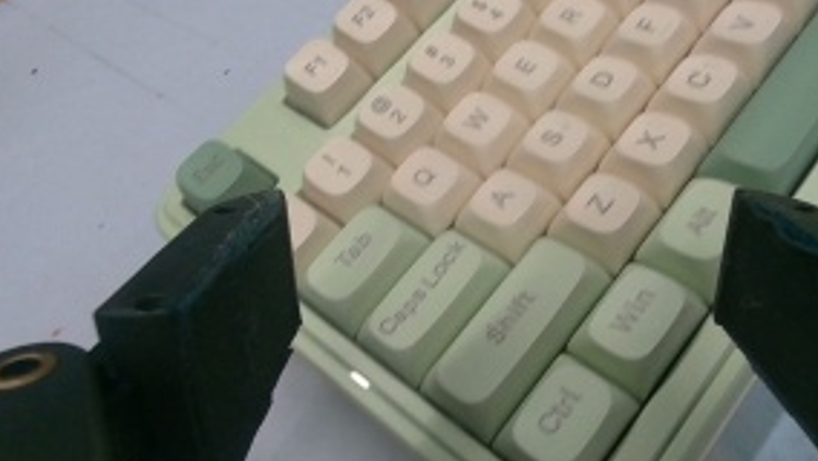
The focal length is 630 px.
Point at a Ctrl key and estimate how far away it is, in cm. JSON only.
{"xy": [557, 436], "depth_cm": 10.9}
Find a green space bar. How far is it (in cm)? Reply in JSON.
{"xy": [764, 151], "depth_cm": 12.5}
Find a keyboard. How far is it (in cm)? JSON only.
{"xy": [571, 76], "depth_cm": 15.0}
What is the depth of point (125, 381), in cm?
7.4
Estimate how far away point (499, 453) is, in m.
0.12
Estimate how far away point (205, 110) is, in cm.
22.5
